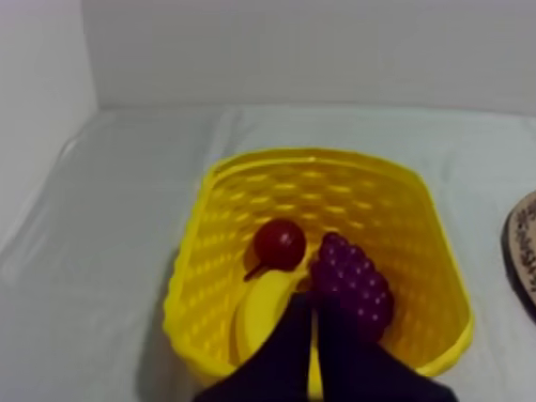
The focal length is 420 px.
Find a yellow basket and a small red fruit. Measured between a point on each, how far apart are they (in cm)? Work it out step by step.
Yellow basket: at (310, 158), depth ≈ 37.4 cm
Small red fruit: at (279, 245), depth ≈ 36.6 cm
Offset across the image ≈ 8.2 cm
Depth offset = 37.4 − 36.6 = 0.8 cm
Total distance = √(offset across the image² + depth offset²) = √(8.2² + 0.8²) = 8.2 cm
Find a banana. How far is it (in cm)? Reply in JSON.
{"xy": [261, 311], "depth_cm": 32.8}
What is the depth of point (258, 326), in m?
0.315
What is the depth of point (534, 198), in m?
0.488
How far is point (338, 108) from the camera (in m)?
0.697
